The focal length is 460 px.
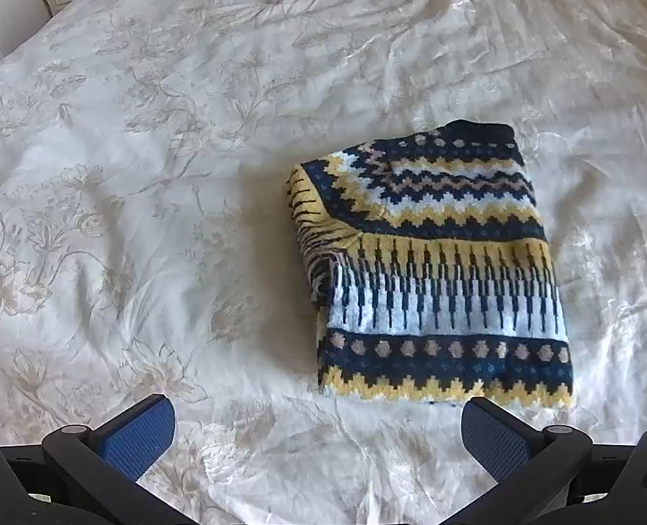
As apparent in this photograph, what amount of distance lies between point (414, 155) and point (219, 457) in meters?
0.297

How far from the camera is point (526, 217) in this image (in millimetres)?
344

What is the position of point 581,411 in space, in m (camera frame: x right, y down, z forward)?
(0.188, 0.105, 0.287)

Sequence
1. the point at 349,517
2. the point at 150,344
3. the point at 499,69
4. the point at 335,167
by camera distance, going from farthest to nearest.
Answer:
1. the point at 499,69
2. the point at 335,167
3. the point at 150,344
4. the point at 349,517

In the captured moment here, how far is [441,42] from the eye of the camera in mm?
591

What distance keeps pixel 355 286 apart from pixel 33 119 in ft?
1.461

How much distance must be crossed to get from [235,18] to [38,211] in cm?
43.4

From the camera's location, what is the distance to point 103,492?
0.068 meters

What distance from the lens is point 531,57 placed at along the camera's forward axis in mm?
579

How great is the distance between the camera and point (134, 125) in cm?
46.6

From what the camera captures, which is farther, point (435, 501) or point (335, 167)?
point (335, 167)

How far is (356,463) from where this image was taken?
0.275m

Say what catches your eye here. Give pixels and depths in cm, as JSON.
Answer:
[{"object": "small knitted sweater", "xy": [435, 266], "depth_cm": 32.2}, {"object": "white bed cover", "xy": [138, 161], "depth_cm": 43.3}]

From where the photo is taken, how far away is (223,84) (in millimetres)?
513

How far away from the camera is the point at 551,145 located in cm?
46.9

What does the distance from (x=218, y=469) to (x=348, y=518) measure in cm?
8.7

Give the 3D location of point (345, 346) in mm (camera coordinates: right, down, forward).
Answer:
(14, 53, 293)

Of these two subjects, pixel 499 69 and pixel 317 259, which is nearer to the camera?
pixel 317 259
